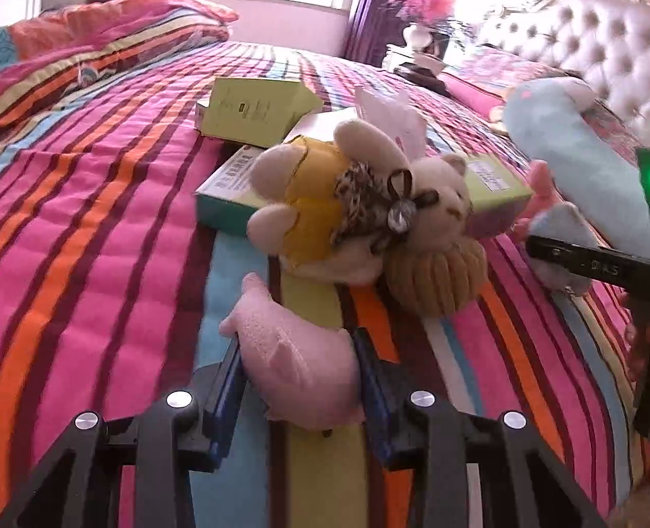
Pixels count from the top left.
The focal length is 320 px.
The depth at the surface at x=150, y=289 is fourteen centimetres.
Of the surface at x=282, y=80 and the surface at x=313, y=463, the one sitting further away is the surface at x=282, y=80.
Out of the surface at x=349, y=37 and the surface at x=454, y=365, the one further from the camera is the surface at x=349, y=37.
The surface at x=64, y=170 lies at roughly nineteen centimetres from the camera.
